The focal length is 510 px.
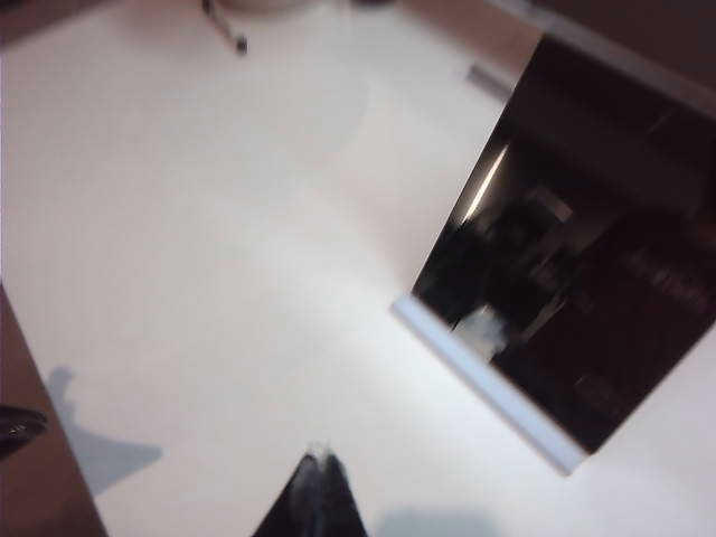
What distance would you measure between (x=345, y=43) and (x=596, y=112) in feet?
1.485

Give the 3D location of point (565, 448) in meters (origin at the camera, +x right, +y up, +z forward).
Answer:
(0.149, -0.134, 0.378)

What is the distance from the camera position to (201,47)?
2.371ft

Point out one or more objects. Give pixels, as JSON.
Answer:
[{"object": "mirror", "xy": [583, 279]}]

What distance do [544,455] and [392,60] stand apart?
50.4cm

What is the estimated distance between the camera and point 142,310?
1.590 feet

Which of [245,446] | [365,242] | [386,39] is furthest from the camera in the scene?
[386,39]

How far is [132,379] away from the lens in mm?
445

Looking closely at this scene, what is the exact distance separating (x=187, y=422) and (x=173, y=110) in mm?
413

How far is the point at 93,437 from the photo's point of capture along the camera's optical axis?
0.418 m

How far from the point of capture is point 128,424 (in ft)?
1.383

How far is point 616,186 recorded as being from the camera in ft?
1.091

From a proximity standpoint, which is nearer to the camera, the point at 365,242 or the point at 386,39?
the point at 365,242

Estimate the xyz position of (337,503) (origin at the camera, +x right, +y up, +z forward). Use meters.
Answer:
(-0.005, -0.040, 0.086)

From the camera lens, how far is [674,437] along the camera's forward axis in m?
0.378

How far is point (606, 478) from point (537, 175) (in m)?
0.224

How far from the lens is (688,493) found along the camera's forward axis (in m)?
0.357

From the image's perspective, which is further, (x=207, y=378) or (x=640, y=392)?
(x=207, y=378)
